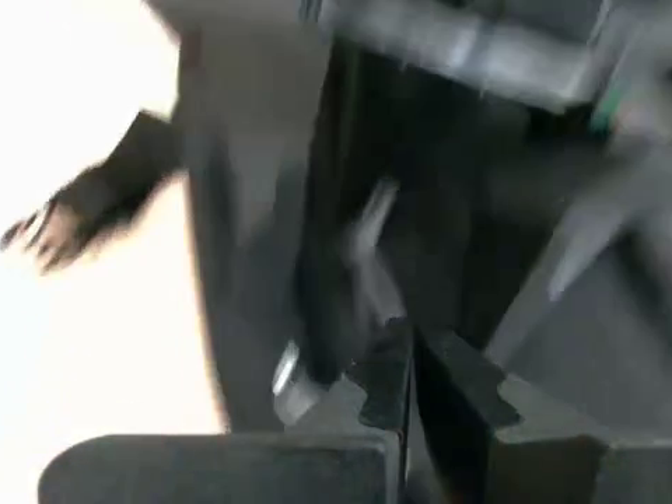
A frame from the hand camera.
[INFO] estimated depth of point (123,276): 203 mm
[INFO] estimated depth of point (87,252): 200 mm
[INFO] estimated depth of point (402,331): 97 mm
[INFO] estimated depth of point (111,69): 220 mm
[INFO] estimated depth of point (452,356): 81 mm
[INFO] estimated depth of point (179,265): 211 mm
